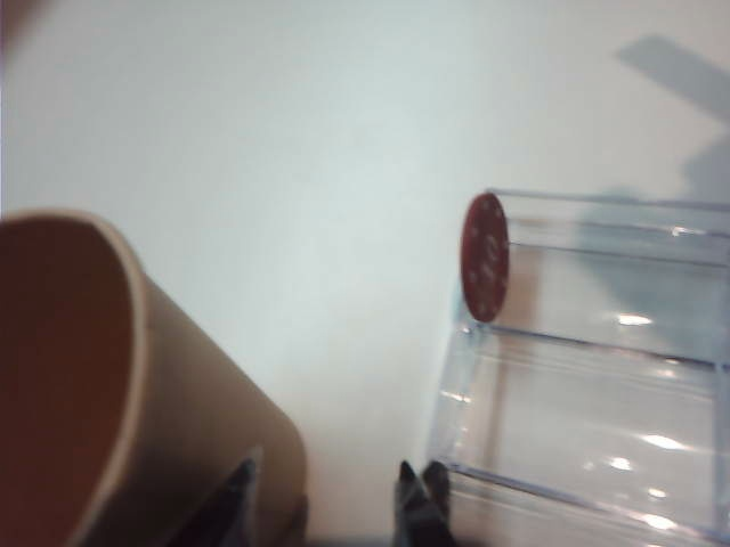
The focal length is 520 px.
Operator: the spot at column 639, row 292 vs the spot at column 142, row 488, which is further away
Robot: the spot at column 639, row 292
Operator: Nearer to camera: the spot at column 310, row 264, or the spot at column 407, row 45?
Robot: the spot at column 310, row 264
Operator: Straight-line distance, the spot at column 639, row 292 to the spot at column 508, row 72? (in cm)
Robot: around 11.2 cm
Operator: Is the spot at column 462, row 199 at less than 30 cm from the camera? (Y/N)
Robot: Y
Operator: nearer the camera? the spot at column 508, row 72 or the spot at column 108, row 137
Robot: the spot at column 508, row 72
